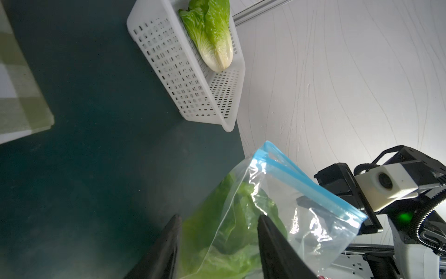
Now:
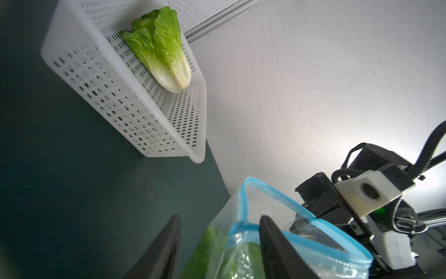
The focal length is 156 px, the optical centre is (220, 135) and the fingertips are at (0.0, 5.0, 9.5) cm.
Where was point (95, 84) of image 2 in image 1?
[159, 49]
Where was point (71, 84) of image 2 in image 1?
[142, 49]
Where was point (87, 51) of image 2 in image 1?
[159, 22]
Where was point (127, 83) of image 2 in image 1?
[184, 50]
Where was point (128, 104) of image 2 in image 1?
[181, 69]
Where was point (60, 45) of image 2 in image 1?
[141, 16]
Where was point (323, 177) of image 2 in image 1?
[344, 167]
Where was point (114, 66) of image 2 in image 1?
[177, 35]
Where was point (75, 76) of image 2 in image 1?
[146, 42]
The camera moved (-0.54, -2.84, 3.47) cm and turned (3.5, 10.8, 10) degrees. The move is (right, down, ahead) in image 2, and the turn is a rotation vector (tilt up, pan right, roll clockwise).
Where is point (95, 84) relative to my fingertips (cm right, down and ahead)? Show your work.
Match in image 1: (159, 49)
Lens distortion: small, but non-square pixels can throw off triangulation
Depth ≈ 18.4 cm
Right of the camera ≈ -14.8 cm
Down from the camera ≈ -5.6 cm
From the fingertips = (right, down, depth) - fingertips = (-14.8, -5.6, 18.4) - (0.0, 5.0, 9.5) = (-14.8, -10.6, 8.9) cm
Between the fingers? no
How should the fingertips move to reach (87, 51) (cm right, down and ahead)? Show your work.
Match in image 1: (159, 22)
Lens distortion: small, but non-square pixels can throw off triangulation
Depth ≈ 15.3 cm
Right of the camera ≈ -13.1 cm
Down from the camera ≈ -7.6 cm
From the fingertips = (right, down, depth) - fingertips = (-13.1, -7.6, 15.3) - (0.0, 5.0, 9.5) = (-13.1, -12.6, 5.8) cm
Between the fingers? no
